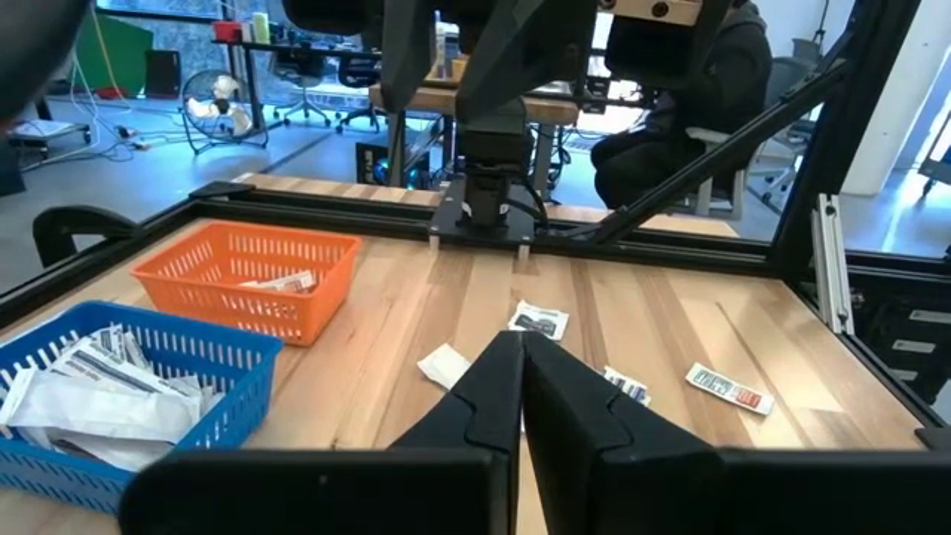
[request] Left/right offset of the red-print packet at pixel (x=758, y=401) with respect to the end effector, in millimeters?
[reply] From here, 202 millimeters right.
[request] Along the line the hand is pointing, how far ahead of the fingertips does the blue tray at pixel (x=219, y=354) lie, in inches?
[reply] Roughly 7.1 inches ahead of the tips.
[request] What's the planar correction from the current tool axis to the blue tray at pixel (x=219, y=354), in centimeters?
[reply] Move 18.2 centimeters left and 10.4 centimeters down.
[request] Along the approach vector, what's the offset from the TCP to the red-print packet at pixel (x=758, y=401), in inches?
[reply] 8.4 inches along the approach axis.
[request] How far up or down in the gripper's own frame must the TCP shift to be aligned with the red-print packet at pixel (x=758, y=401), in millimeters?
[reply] Shift 162 millimeters down.
